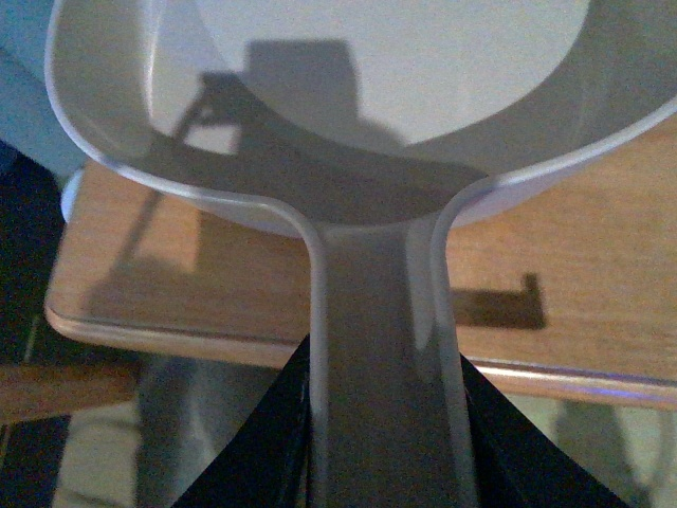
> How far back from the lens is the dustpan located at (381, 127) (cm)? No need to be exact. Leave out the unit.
17
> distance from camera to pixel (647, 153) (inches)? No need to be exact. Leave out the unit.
7
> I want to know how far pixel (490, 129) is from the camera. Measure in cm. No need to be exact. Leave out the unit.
16
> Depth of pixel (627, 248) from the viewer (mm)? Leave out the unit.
172
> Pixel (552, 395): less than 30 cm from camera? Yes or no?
Yes.
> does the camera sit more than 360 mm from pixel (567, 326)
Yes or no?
No.
